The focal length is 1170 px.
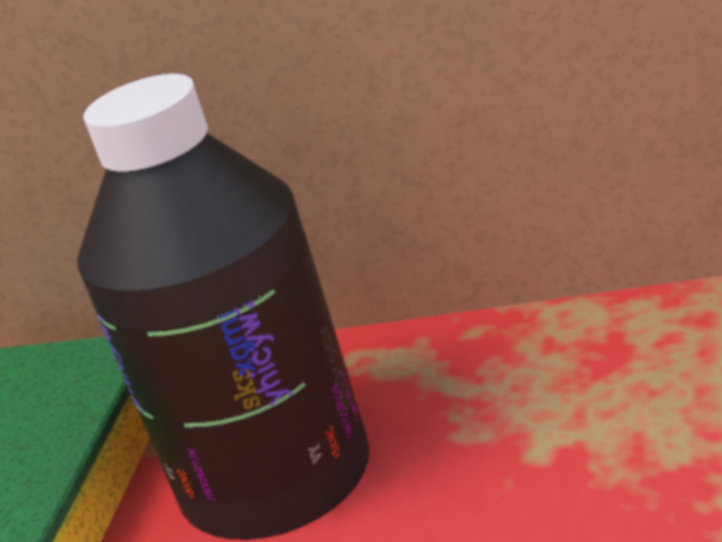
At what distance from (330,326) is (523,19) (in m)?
0.11

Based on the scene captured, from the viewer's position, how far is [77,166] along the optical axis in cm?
40.2

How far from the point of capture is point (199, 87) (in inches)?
15.00

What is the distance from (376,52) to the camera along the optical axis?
0.37 m

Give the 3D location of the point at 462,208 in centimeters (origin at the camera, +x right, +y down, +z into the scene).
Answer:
(3.4, -2.1, 39.5)

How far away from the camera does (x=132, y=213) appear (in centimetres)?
30.0

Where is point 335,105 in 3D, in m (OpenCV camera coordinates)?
(-0.008, -0.054, 0.380)

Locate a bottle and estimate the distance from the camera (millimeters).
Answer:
[218,319], 303 millimeters

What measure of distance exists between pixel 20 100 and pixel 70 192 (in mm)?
37

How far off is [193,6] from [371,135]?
0.231 ft

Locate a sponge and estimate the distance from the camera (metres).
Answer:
(9, 485), 0.347 metres

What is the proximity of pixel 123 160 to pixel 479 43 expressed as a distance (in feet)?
0.41

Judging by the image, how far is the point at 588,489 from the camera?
12.91 inches

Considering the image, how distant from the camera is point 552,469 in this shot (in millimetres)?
338

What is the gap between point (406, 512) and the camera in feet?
1.10

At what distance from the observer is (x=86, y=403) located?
0.38m
